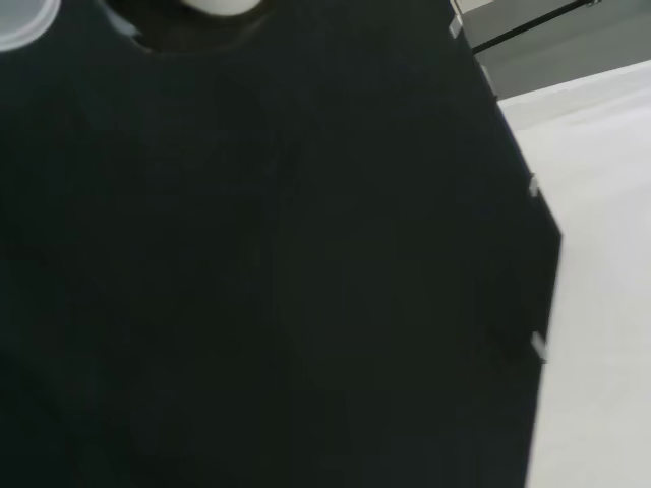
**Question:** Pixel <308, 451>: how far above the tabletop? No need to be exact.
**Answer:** Relative to the tabletop, the height of pixel <308, 451> is 0 centimeters.

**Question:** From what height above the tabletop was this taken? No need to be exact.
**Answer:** The lens's height over the tabletop is 32 centimeters.

